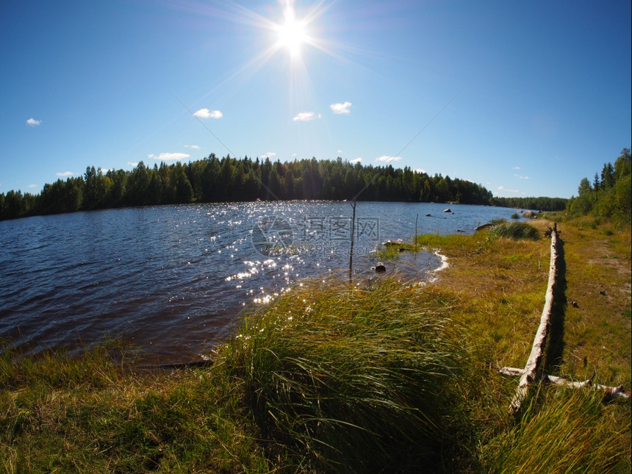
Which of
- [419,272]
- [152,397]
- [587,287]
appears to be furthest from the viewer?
[419,272]

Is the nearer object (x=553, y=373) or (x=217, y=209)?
(x=553, y=373)

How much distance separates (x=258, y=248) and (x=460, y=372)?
1957 cm

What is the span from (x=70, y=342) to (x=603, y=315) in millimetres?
14530

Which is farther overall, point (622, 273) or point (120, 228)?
point (120, 228)

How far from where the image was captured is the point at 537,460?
2.86 meters

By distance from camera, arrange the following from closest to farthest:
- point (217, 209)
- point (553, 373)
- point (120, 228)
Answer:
point (553, 373), point (120, 228), point (217, 209)

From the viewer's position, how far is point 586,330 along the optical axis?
21.8ft

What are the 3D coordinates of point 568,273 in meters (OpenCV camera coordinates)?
(10.02, 1.46, 11.25)

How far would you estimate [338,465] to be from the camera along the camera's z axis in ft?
9.45

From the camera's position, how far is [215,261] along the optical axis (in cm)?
1775

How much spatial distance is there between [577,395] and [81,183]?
9535 cm

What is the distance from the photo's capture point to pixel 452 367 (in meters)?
3.46

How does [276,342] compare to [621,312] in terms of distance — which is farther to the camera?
[621,312]

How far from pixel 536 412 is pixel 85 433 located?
579cm

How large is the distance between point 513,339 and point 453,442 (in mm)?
4481

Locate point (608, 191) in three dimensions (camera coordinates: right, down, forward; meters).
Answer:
(4.08, -0.63, 3.94)

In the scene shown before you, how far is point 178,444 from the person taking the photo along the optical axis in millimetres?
3346

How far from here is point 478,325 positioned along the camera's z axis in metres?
7.44

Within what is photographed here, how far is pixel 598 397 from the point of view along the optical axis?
3.91 meters

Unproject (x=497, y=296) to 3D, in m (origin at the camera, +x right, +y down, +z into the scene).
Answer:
(6.12, 2.01, 9.58)

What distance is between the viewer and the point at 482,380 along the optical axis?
411 centimetres

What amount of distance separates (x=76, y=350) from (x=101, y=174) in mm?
87565
